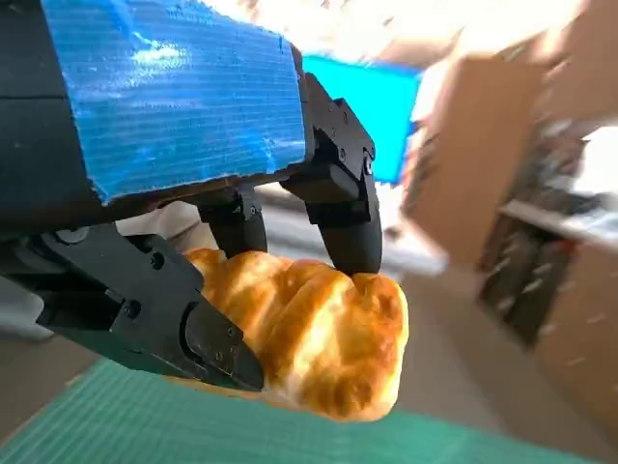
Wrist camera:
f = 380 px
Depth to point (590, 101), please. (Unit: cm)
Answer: Point (590, 101) sits about 253.3 centimeters away.
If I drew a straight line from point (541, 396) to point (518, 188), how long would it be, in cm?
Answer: roughly 170.1 centimeters
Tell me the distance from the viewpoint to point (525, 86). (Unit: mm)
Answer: Maybe 3058 millimeters.
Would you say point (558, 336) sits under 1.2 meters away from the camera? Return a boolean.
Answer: False
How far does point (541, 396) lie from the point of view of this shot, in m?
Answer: 1.928 meters or so.
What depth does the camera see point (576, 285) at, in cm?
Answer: Depth: 211.1 centimeters.
